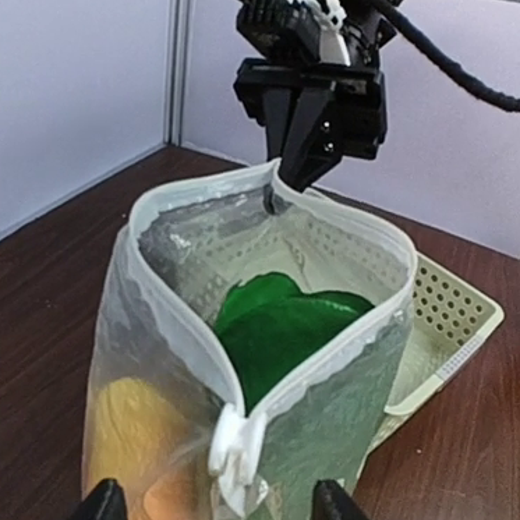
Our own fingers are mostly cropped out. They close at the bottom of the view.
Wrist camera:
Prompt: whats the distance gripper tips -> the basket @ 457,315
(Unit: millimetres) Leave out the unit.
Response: 432

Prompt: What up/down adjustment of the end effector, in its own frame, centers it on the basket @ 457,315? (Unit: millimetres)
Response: 149 down

